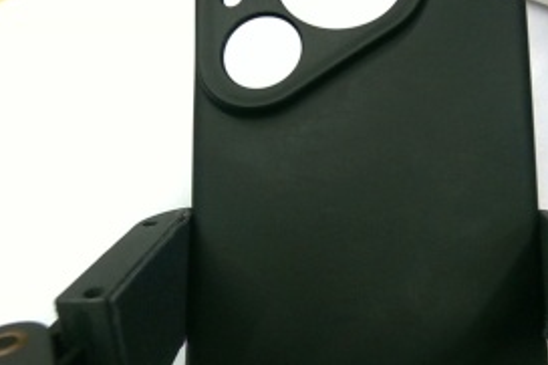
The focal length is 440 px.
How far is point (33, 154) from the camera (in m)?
0.22
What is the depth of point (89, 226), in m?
0.20
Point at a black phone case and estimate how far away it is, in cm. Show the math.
Pixel: (365, 341)
Endpoints: (194, 203), (536, 203)
Size in the image = 536 − 194 = 342 px
Actual size ≈ 6.9 cm
Distance from the camera = focal length × actual size / size in the image = 440 × 6.9 / 342 = 8.9 cm
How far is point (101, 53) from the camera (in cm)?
25.9
